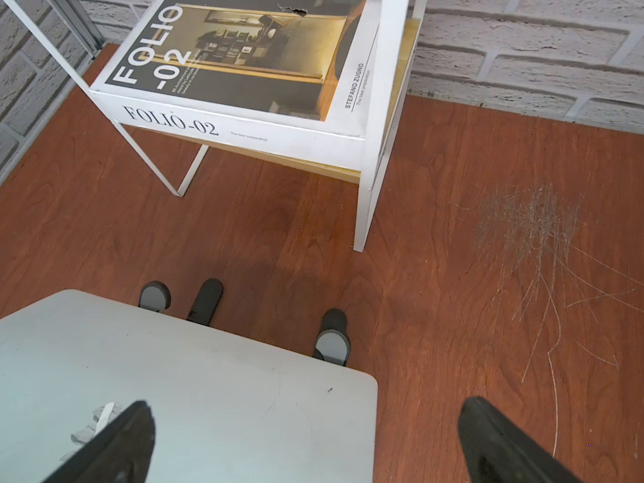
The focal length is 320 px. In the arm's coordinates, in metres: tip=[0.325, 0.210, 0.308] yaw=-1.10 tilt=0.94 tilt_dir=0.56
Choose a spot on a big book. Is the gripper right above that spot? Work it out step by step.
Big book: at (242, 65)
Going straight down, the gripper lands at: (337, 414)
Offset right in the picture ≈ -0.079 m
Offset up in the picture ≈ 0.279 m
Picture right, in the arm's axes = (cos(yaw), sin(yaw)) = (cos(-1.10), sin(-1.10)) = (0.454, -0.891)
Picture up, in the arm's axes = (-sin(yaw), cos(yaw)) = (0.891, 0.454)
Move = offset right · picture right + offset up · picture up = -0.079 · (0.454, -0.891) + 0.279 · (0.891, 0.454) = (0.213, 0.197) m
Goal = tip + move = (0.325, 0.210) + (0.213, 0.197) = (0.538, 0.407) m
Length of the move = √(0.213² + 0.197²) = 0.290 m
Lined up (within 0.02 m)? 0.290 ≥ 0.02, so no
